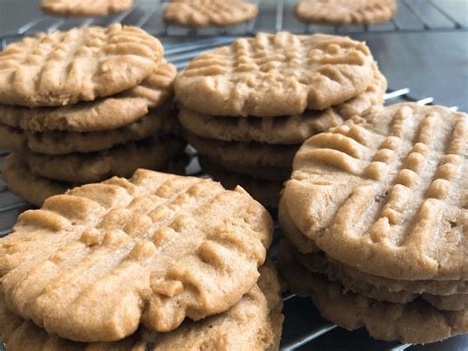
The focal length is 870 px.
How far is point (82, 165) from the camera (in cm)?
30.8
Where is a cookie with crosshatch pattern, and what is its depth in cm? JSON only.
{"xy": [276, 75], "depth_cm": 30.1}
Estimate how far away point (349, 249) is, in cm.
24.2
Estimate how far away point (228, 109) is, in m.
0.290
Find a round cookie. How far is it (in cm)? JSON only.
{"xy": [281, 124], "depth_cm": 29.4}
